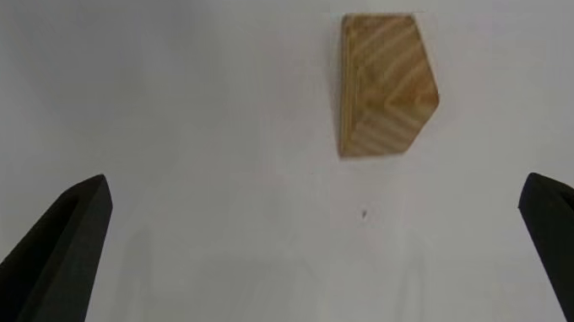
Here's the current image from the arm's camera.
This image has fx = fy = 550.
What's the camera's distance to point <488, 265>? 22.8 centimetres.
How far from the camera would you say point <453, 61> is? 19.7 centimetres.
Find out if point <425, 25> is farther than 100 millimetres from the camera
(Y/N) Y.
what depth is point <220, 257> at 20.1 centimetres.
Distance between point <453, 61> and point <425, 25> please 1.7 centimetres.
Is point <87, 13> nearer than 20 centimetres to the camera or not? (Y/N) Y.
